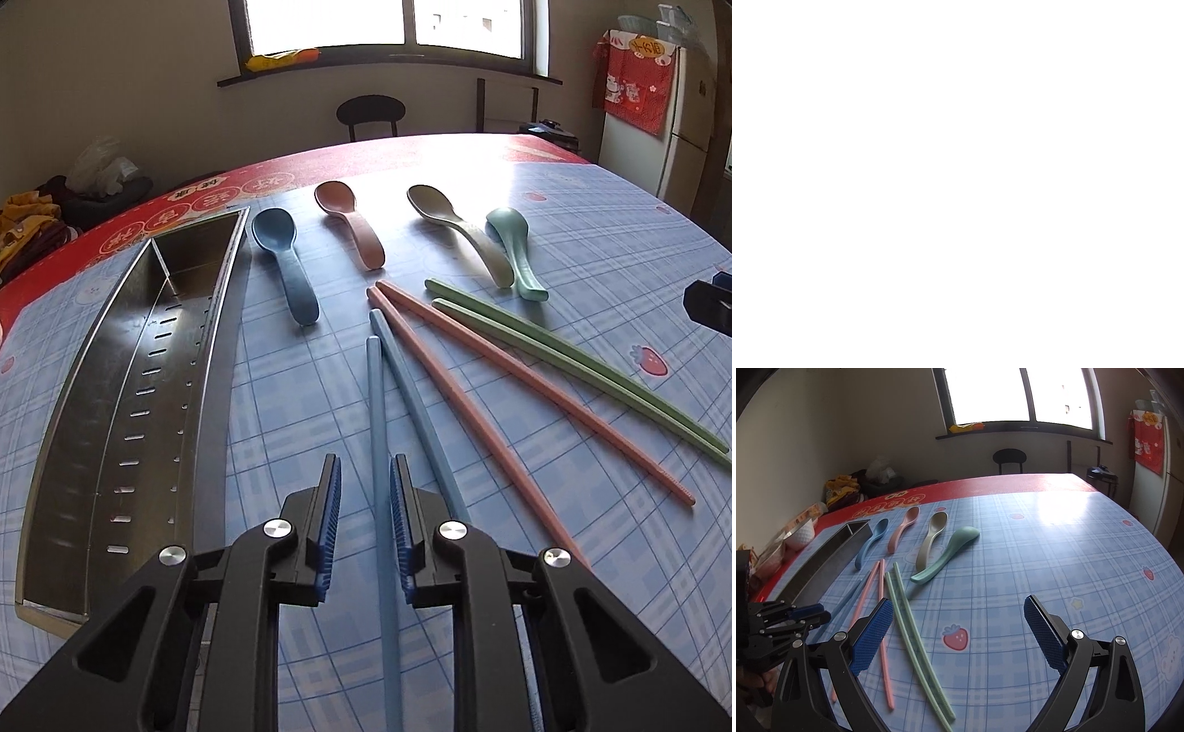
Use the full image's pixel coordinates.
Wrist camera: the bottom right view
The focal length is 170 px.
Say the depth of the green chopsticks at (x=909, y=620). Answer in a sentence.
The distance between the lens and the green chopsticks at (x=909, y=620) is 6.8 inches.
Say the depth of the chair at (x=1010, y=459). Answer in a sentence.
The distance between the lens and the chair at (x=1010, y=459) is 41.8 inches.
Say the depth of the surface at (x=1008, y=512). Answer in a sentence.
The distance between the lens and the surface at (x=1008, y=512) is 13.2 inches.
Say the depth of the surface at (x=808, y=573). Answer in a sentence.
The distance between the lens and the surface at (x=808, y=573) is 10.4 inches.
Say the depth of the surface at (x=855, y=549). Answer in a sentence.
The distance between the lens and the surface at (x=855, y=549) is 12.2 inches.
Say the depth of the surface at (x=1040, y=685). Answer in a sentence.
The distance between the lens and the surface at (x=1040, y=685) is 3.9 inches.
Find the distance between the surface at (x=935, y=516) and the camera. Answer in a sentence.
Relative to the camera, the surface at (x=935, y=516) sits at a depth of 13.1 inches.
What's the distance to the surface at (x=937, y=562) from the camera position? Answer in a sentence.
The distance between the lens and the surface at (x=937, y=562) is 9.4 inches.
